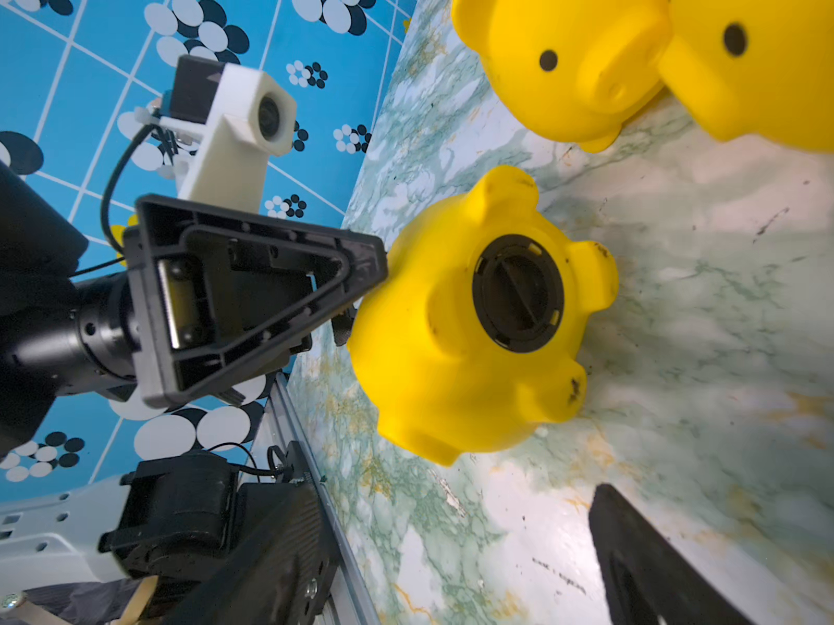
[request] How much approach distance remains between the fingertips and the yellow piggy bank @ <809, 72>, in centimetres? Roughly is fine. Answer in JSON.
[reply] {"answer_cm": 4}
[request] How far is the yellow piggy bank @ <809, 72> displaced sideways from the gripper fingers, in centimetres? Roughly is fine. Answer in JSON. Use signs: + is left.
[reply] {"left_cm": -9}
